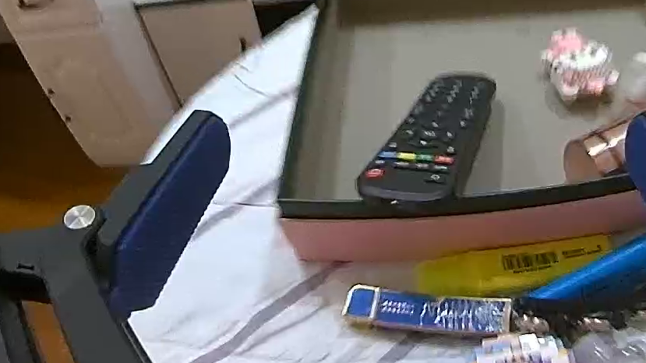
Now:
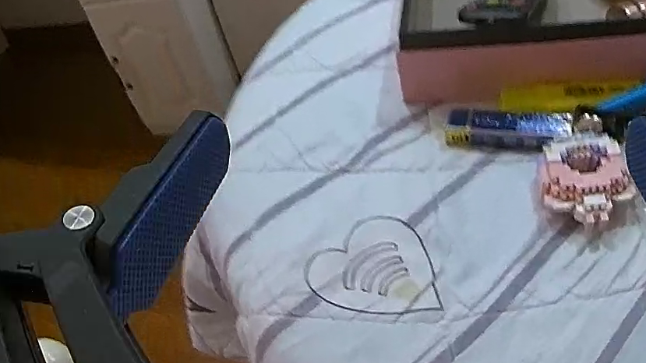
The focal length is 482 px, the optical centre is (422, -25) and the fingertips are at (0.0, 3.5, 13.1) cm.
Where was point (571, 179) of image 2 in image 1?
out of view
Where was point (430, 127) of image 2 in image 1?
[330, 300]
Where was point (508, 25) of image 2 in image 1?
[422, 205]
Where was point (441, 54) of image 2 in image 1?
[338, 224]
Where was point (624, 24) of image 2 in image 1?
[583, 187]
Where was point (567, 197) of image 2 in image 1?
out of view
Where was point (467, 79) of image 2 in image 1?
[375, 246]
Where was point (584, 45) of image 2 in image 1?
[530, 213]
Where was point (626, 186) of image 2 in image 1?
out of view
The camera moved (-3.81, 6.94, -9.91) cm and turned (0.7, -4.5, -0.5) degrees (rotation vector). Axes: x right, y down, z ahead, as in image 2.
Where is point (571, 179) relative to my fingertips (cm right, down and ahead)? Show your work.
In image 1: out of view, so can't triangulate
Estimated depth ≈ 22.4 cm
Right of the camera ≈ 7.6 cm
Down from the camera ≈ 10.5 cm
Offset = (right, down, depth) − fingertips = (7.6, 10.5, 22.4) − (0.0, 3.5, 13.1) = (7.6, 7.0, 9.3) cm
Between the fingers? no
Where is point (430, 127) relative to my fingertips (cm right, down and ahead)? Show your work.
In image 1: (330, 300)
Lens distortion: too large to triangulate
Estimated depth ≈ 29.8 cm
Right of the camera ≈ 0.5 cm
Down from the camera ≈ 9.7 cm
Offset = (right, down, depth) − fingertips = (0.5, 9.7, 29.8) − (0.0, 3.5, 13.1) = (0.5, 6.2, 16.7) cm
Between the fingers? no
